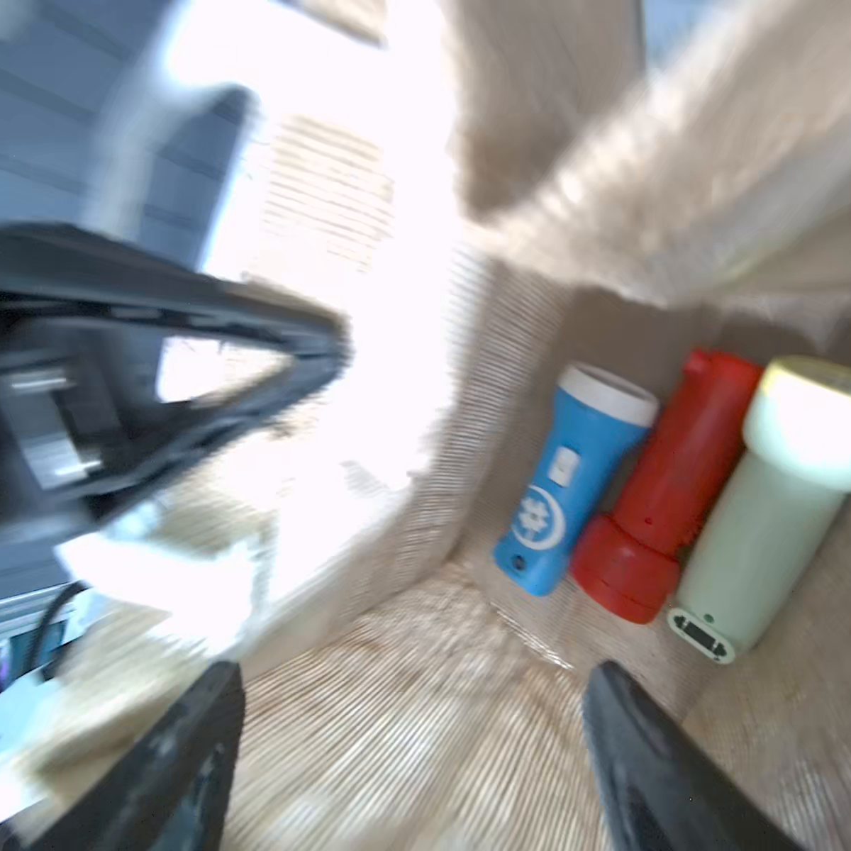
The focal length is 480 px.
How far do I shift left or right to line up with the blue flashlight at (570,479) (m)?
right 0.079 metres

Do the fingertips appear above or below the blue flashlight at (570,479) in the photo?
below

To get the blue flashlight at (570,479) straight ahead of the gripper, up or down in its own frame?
down

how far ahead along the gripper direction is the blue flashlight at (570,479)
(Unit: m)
0.155 metres

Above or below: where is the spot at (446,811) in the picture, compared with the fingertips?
below

